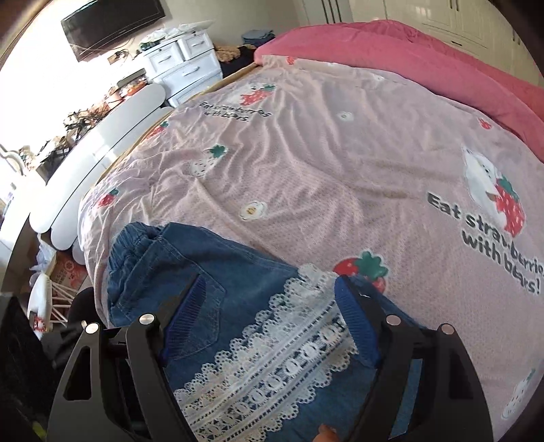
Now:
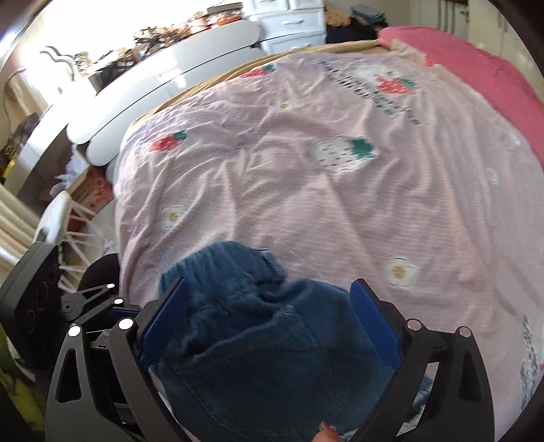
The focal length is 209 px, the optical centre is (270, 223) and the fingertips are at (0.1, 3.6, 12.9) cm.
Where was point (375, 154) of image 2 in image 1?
[226, 151]
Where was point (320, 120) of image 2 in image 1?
[195, 147]
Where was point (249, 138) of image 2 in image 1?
[155, 178]
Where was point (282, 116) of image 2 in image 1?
[170, 155]
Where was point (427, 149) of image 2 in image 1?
[270, 129]
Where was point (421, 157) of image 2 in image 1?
[264, 136]
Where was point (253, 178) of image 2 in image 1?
[158, 199]
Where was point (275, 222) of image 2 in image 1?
[170, 216]
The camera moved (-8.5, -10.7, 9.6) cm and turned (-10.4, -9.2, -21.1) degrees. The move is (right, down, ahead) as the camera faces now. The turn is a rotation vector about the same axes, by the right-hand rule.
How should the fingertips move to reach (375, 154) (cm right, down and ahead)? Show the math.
In image 1: (226, 151)
Lens distortion: too large to triangulate
Depth ≈ 21.2 cm
Right of the camera ≈ 12.3 cm
Down from the camera ≈ -8.2 cm
From the fingertips = (right, down, depth) − fingertips = (12.3, -8.2, 21.2) − (0.1, 3.6, 12.9) = (12.2, -11.8, 8.3) cm
If I closed now, would that point be between the fingertips? no
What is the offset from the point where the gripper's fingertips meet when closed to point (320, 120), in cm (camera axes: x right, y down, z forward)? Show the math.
In image 1: (195, 147)
Lens distortion: too large to triangulate
Depth ≈ 25.0 cm
Right of the camera ≈ 6.7 cm
Down from the camera ≈ -13.9 cm
From the fingertips = (right, down, depth) − fingertips = (6.7, -13.9, 25.0) − (0.1, 3.6, 12.9) = (6.6, -17.5, 12.1) cm
If I closed now, would that point be between the fingertips? no
